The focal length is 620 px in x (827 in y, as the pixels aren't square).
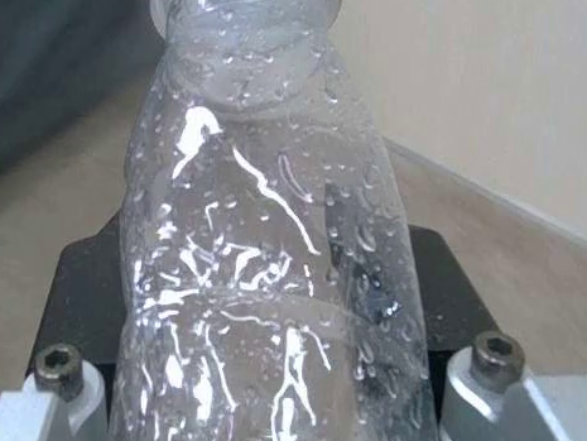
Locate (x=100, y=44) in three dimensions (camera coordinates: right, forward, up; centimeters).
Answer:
(-27.5, 84.4, 18.8)

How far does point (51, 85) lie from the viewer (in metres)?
0.79

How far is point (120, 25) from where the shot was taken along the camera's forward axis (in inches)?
34.19

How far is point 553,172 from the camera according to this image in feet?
2.61

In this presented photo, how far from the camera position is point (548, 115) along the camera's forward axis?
76.2 centimetres

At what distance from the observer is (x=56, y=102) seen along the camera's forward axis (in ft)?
2.65

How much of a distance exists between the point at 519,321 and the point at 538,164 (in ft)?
0.48

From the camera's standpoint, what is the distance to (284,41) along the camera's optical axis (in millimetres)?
120

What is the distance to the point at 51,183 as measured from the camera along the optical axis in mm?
847

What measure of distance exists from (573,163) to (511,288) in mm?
128

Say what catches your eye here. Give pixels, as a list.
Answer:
- clear plastic bottle (256,302)

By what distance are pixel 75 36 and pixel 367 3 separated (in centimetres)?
39.5

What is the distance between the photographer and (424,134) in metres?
0.90

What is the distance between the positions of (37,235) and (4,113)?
13.0 cm

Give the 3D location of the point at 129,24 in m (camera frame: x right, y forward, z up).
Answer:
(-0.243, 0.884, 0.218)
